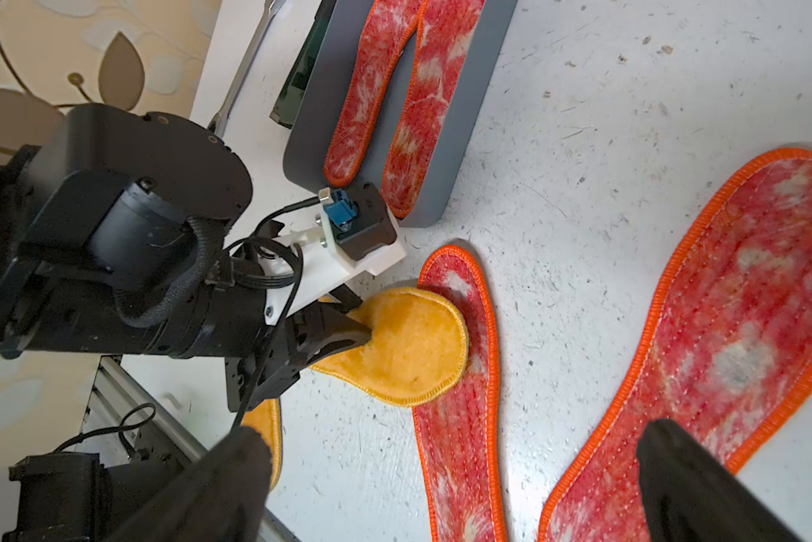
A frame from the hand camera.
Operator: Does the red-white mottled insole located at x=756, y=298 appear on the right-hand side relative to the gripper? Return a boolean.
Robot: true
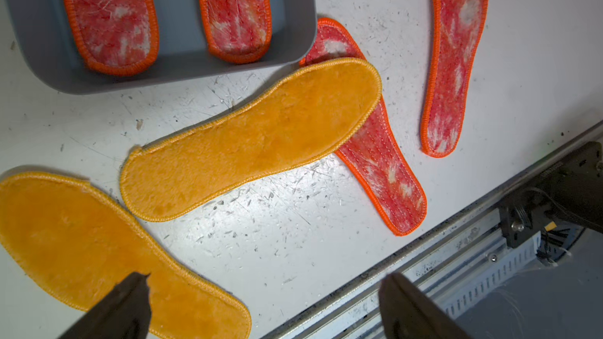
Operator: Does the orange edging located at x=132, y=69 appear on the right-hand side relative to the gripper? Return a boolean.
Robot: false
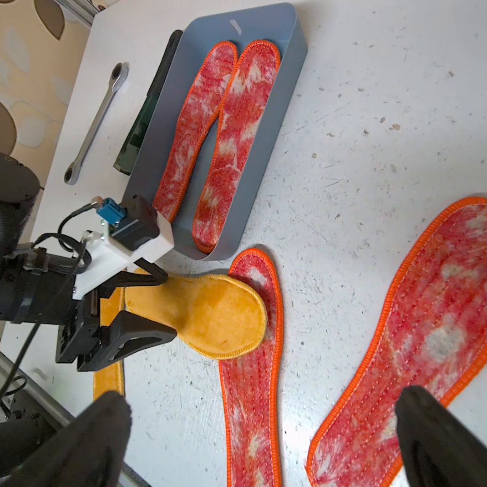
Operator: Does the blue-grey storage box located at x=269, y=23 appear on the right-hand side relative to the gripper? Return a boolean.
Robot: true
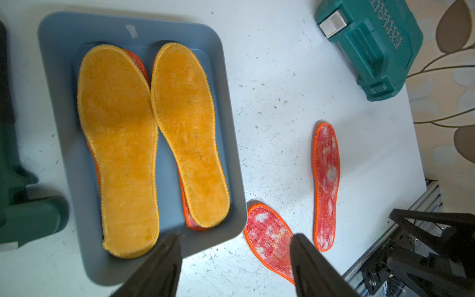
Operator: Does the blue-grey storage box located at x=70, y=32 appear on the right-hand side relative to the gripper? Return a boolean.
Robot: false
